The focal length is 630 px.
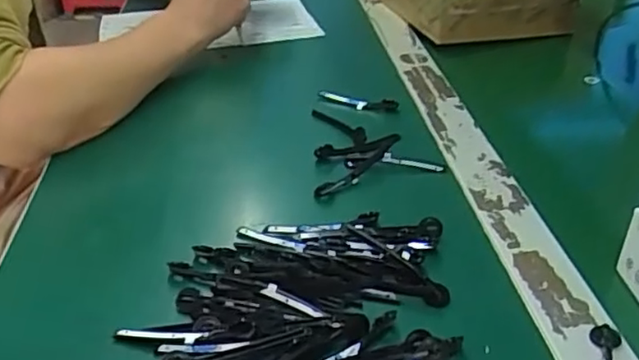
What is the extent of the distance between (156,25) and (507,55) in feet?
1.196

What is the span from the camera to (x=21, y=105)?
44.3 cm

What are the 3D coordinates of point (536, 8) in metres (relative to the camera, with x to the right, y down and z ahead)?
(0.229, -0.180, 0.658)

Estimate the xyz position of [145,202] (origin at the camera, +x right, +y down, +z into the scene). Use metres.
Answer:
(-0.146, 0.019, 0.525)

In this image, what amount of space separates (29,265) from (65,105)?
172mm

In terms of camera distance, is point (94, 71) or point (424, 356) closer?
point (424, 356)

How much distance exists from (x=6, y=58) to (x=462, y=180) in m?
0.334

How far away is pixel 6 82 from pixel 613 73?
26.41 inches

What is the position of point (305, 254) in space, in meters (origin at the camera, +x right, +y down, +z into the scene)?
(-0.008, 0.044, 0.369)

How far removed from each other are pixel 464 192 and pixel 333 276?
0.127 metres

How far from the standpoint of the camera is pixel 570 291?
34.9 centimetres

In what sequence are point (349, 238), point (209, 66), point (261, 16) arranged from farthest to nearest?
point (261, 16)
point (209, 66)
point (349, 238)

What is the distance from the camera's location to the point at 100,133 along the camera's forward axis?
0.505m

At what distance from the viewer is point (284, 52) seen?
2.219ft

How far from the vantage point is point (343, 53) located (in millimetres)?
669

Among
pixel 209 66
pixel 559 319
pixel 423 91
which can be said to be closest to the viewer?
pixel 559 319

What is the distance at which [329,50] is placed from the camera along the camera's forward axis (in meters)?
0.673

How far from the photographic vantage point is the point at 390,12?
738 millimetres

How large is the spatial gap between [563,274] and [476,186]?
0.310 feet

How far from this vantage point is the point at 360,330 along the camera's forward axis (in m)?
0.322

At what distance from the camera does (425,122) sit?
520mm

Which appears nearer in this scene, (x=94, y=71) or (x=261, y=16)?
(x=94, y=71)

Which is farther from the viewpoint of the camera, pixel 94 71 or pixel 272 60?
pixel 272 60
